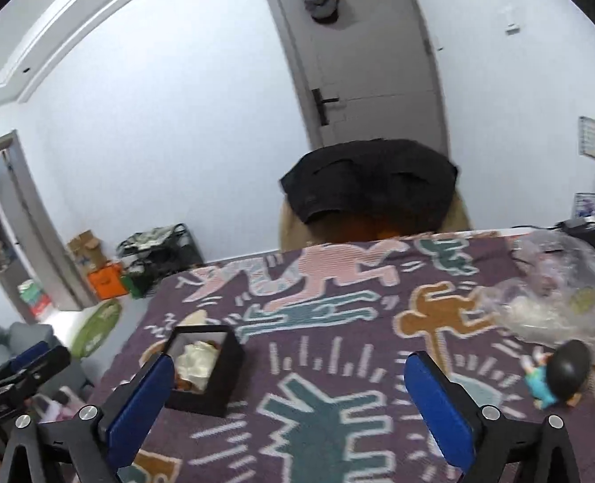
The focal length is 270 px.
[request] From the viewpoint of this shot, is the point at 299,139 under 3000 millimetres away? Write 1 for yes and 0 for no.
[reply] 1
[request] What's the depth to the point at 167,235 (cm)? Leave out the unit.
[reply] 180.6
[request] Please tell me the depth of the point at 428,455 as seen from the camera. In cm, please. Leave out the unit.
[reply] 18.6
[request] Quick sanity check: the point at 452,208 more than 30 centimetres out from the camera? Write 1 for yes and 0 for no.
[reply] 1
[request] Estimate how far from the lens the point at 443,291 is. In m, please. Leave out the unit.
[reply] 0.386
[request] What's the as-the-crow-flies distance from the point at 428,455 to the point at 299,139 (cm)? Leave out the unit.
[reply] 166.3
